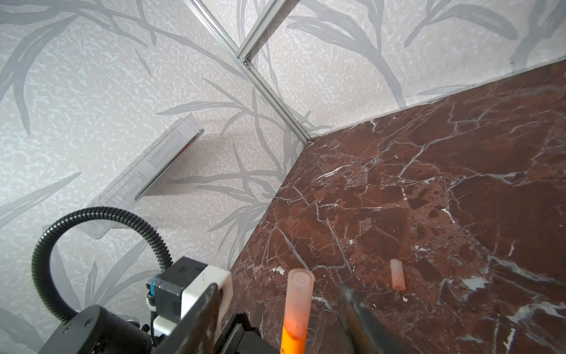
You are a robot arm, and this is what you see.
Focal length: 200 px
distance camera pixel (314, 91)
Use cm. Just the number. 68
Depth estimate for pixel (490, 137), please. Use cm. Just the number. 32
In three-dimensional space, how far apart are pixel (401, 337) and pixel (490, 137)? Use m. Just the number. 0.32
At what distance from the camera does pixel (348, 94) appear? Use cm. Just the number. 62
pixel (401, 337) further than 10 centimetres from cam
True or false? True
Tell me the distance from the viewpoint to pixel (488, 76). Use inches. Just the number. 16
